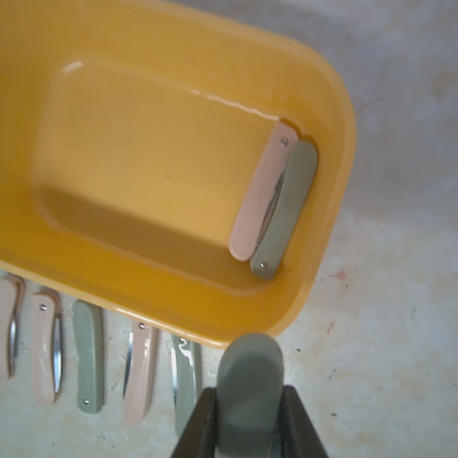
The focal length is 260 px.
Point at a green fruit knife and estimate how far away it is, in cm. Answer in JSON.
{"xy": [248, 359], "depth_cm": 7.9}
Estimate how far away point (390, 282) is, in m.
0.205
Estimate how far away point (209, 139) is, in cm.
20.2
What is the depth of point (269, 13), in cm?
19.2
